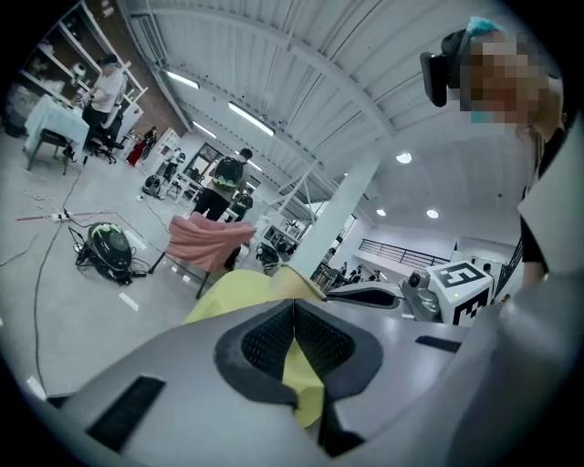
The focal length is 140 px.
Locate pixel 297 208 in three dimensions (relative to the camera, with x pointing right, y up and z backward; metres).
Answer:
(0.085, 0.372, -2.121)

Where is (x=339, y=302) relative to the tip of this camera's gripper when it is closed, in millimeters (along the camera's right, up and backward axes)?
(49, -29, -37)

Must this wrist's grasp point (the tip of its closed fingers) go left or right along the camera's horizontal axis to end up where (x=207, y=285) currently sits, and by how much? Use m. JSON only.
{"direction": "left", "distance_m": 0.955}

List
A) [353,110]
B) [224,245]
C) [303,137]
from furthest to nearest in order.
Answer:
[303,137] → [353,110] → [224,245]

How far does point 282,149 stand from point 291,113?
1369mm

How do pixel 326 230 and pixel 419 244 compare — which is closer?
pixel 326 230

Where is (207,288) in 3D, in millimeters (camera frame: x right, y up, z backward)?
(-919, -619, -1321)

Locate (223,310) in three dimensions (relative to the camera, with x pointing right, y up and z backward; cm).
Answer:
(-17.8, -20.4, -31.1)

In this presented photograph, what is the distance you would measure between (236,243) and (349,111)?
7.491 ft

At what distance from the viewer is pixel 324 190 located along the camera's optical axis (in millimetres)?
1960

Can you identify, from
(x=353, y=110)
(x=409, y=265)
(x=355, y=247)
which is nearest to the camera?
(x=353, y=110)

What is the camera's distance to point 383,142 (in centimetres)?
149.5

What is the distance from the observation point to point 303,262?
1.598 m

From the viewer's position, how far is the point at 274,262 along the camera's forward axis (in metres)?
1.643

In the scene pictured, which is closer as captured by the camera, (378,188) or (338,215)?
(338,215)

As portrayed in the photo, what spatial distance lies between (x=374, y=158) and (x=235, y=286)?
2.259 metres

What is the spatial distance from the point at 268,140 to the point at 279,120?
3.508 feet

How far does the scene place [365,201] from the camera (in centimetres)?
682.7

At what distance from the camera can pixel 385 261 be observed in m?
5.878

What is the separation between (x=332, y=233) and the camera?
1.607 m

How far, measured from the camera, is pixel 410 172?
12.197 feet

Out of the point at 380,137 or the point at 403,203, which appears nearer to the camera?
the point at 380,137

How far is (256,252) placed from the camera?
5.480ft

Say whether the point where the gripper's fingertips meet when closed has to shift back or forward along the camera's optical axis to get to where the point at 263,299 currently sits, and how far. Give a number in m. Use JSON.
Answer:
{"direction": "forward", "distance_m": 0.372}

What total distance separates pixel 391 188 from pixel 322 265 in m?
4.393

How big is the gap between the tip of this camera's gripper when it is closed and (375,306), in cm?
9.7

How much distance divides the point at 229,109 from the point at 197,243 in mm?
3891
